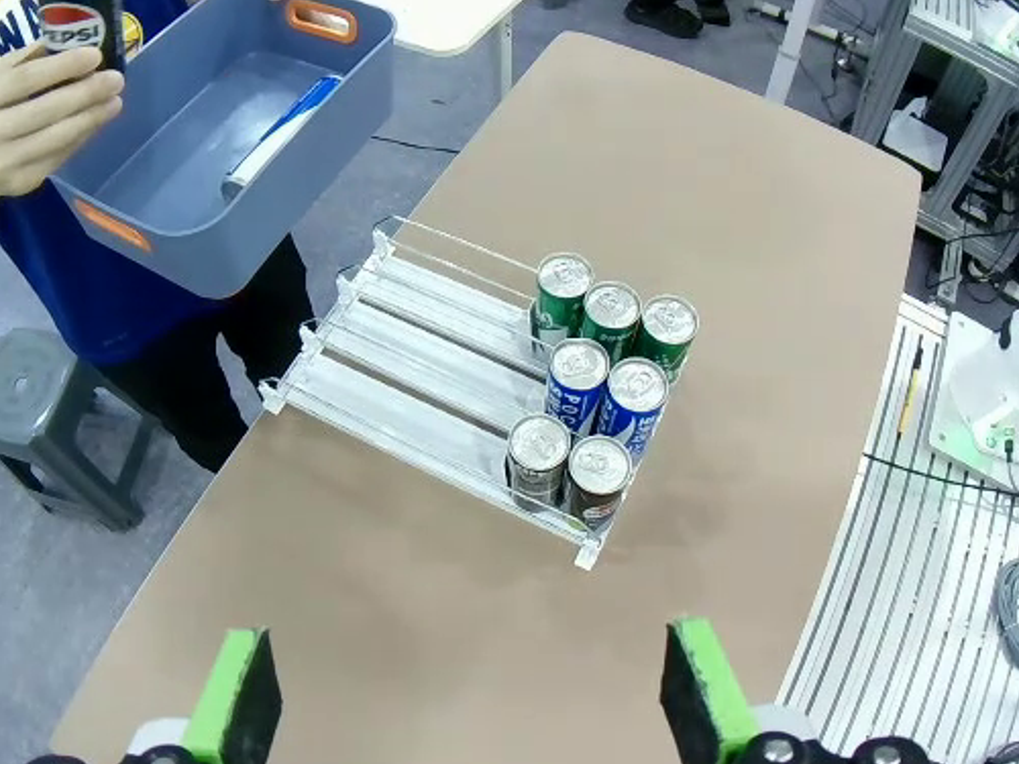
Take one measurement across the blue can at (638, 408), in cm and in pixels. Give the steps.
Actual span: about 5.1 cm
Edge pixels: (603, 397), (660, 416)
Apparent span = sqrt((660 - 603)^2 + (416 - 397)^2) = 60 px
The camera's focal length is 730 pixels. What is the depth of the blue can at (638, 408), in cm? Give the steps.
Distance = focal length * actual span / apparent span = 730 * 5.1 / 60 = 62.0 cm
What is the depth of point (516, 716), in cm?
62.2
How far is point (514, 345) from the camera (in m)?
0.782
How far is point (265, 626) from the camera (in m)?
0.664
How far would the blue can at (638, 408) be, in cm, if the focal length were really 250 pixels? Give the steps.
Distance = focal length * actual span / apparent span = 250 * 5.1 / 60 = 21.2 cm
